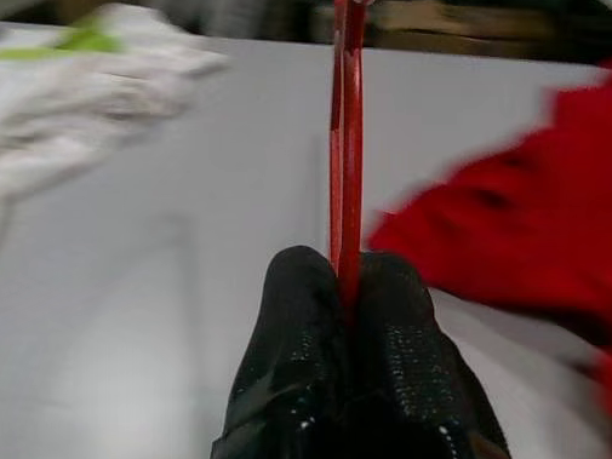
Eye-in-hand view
What's the range from the camera to pixel (179, 448)? Give it in cm.
19
So how far is pixel (179, 448) from pixel (342, 349)? Give it in cm.
15
Depth check: which is nearer the camera, pixel (210, 330) or pixel (378, 355)?
pixel (378, 355)
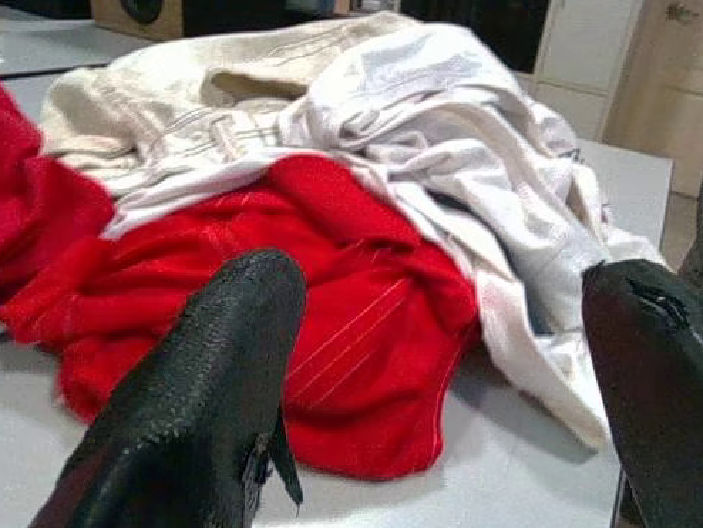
What's the range from the camera to pixel (538, 248)? Give it in cm.
29
So how far is pixel (538, 248) from pixel (367, 362)? Give it in cm.
11
Depth check: which is nearer the camera, pixel (538, 145) or pixel (488, 236)?
pixel (488, 236)
